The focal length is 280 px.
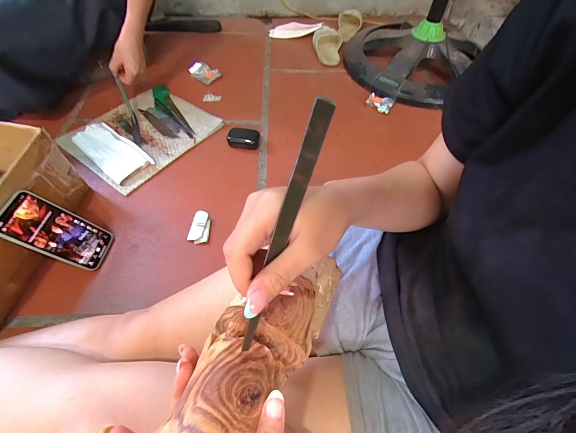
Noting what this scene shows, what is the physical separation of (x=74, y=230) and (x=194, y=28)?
3.046ft

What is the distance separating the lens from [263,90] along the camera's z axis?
33.84 inches

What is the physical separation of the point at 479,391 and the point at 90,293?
1.889 ft

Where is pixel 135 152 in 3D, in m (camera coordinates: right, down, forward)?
(-0.352, -0.147, 0.654)

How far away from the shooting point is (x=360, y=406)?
0.934 feet

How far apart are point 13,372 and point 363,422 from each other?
0.363 m

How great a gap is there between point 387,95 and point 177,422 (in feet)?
2.943

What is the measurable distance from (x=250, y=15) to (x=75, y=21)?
701 mm

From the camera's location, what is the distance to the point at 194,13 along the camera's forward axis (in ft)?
3.714

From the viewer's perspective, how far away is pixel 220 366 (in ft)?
0.692

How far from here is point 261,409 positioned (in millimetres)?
203

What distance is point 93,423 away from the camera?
24.6cm

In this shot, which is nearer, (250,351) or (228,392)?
(228,392)

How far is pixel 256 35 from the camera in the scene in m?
1.085

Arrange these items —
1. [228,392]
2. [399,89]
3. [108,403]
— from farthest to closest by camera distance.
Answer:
1. [399,89]
2. [108,403]
3. [228,392]

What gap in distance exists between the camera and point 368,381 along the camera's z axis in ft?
1.004

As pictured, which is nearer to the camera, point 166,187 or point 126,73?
point 166,187

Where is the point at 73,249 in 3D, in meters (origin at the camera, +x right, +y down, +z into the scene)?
(-0.374, 0.058, 0.492)

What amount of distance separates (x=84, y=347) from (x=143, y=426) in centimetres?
17.6

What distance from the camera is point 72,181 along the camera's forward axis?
56.9cm

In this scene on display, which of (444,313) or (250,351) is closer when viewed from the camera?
(250,351)

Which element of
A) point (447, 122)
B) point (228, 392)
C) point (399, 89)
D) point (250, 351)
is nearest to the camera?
point (228, 392)

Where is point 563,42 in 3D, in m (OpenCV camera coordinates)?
(0.168, -0.106, 0.172)
